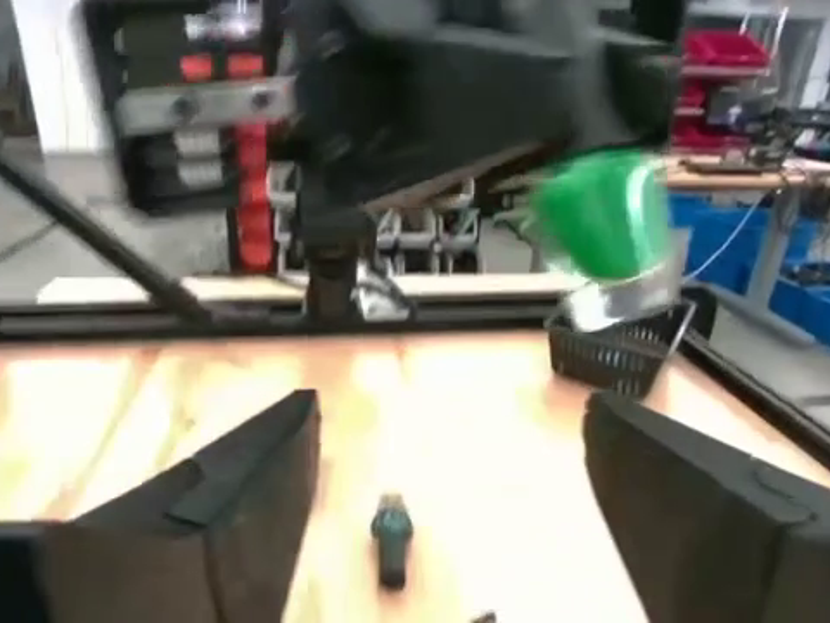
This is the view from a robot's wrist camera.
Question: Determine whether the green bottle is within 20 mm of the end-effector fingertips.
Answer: no

